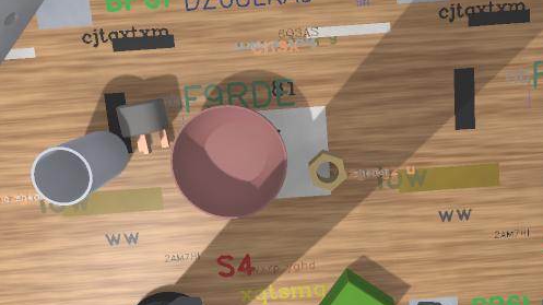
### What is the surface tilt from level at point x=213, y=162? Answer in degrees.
0

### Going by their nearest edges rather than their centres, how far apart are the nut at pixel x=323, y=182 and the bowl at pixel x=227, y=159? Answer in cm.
2

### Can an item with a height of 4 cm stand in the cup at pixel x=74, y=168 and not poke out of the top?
yes

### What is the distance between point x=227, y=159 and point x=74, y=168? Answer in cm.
14

